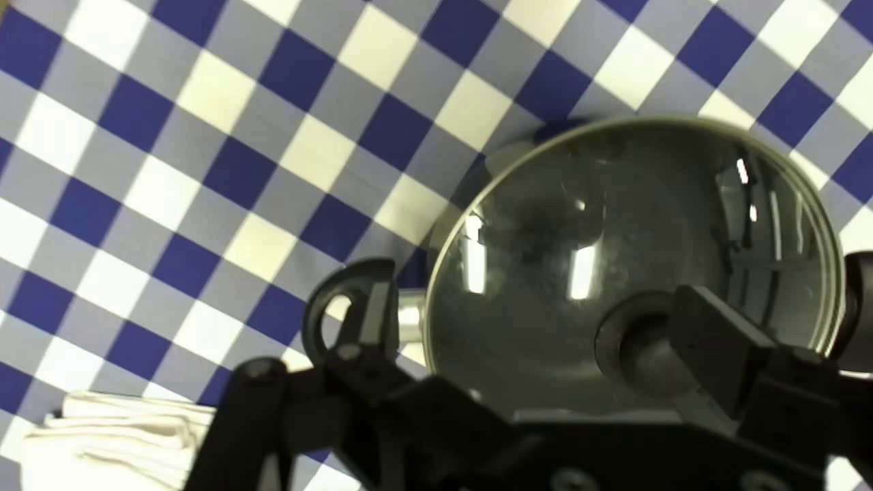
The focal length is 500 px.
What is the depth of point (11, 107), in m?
0.35
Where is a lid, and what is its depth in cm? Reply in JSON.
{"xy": [650, 205], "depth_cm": 37.6}
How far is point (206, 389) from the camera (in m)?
0.42
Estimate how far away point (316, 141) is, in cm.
36.6
